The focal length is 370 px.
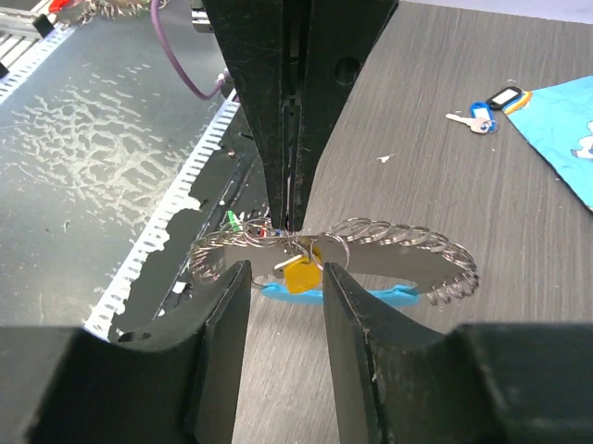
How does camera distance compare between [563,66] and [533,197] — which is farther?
[563,66]

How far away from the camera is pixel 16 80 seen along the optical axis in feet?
1.860

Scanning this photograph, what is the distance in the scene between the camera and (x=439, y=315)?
13.45 inches

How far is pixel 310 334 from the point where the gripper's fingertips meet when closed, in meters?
0.214

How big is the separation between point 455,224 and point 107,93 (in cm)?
50.7

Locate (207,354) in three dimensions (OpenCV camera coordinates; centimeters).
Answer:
(-1.7, 2.6, 7.3)

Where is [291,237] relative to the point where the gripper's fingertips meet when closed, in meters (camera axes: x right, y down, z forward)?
(0.002, -0.012, 0.032)

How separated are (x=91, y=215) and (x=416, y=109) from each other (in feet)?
1.391

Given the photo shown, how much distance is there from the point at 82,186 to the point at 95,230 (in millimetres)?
73

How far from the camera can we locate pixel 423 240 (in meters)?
0.180

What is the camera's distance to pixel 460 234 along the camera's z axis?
0.379 meters

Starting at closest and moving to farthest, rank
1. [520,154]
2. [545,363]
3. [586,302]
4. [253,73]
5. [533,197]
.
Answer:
1. [545,363]
2. [253,73]
3. [586,302]
4. [533,197]
5. [520,154]

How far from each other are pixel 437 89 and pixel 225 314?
1.598 feet

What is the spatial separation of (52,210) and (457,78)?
1.799 feet

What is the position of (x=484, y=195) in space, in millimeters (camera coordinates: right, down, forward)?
(212, -34, 399)

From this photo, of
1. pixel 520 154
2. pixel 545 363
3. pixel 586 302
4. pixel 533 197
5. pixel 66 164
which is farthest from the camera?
pixel 66 164

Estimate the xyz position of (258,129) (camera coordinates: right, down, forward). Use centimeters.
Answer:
(-1.1, -3.3, 12.6)

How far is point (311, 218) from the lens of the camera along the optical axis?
40.5cm

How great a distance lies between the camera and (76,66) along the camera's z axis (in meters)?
0.570

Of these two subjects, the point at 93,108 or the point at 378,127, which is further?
the point at 93,108

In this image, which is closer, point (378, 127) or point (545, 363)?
point (545, 363)

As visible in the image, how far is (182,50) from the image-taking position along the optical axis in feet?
1.867

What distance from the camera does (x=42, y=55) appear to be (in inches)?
23.34

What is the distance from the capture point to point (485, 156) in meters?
0.423

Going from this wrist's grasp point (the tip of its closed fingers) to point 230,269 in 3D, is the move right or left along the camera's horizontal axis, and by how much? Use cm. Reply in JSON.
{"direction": "left", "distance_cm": 2.0}

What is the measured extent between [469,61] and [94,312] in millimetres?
567

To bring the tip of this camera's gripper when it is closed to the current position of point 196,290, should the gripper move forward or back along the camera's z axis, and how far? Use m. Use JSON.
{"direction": "forward", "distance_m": 0.226}
